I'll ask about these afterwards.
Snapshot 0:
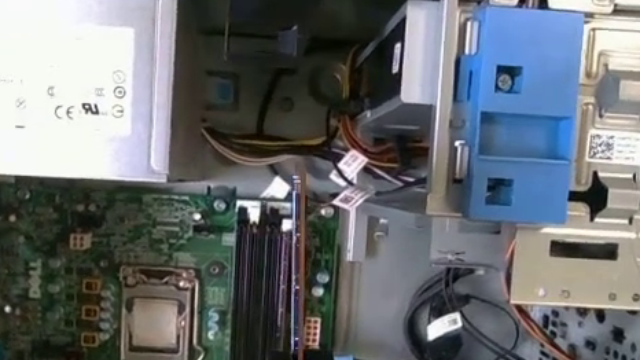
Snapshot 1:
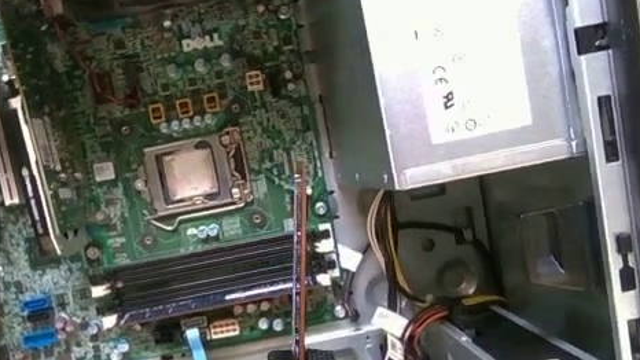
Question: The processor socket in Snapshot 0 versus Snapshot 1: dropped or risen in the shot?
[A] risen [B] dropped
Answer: B

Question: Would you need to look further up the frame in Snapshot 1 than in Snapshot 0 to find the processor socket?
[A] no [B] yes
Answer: B

